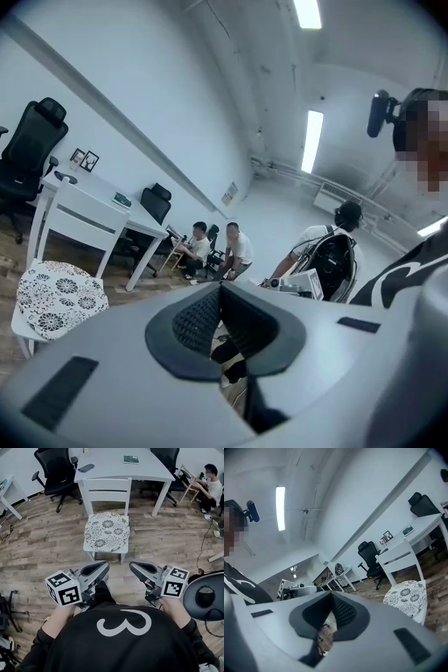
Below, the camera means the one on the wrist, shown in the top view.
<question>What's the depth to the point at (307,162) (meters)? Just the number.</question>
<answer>1.962</answer>
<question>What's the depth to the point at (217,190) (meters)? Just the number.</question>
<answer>2.891</answer>
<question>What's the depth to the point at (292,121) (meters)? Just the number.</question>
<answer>1.807</answer>
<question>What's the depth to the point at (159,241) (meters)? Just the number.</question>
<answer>1.152</answer>
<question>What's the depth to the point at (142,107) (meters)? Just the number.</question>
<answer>1.056</answer>
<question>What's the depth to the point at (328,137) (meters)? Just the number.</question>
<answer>1.670</answer>
